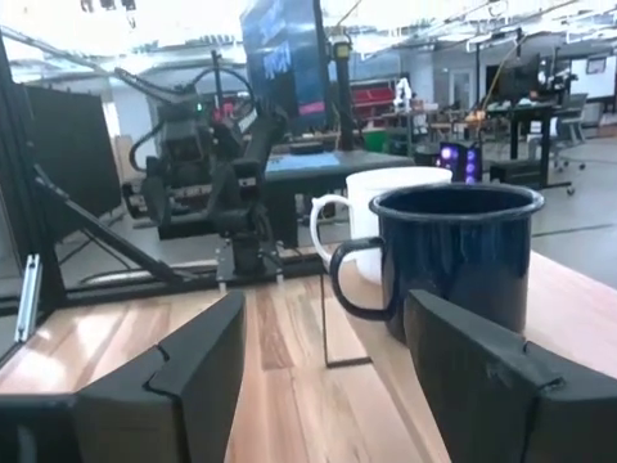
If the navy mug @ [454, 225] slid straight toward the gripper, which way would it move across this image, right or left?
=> left
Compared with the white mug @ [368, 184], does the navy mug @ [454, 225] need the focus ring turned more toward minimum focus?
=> yes
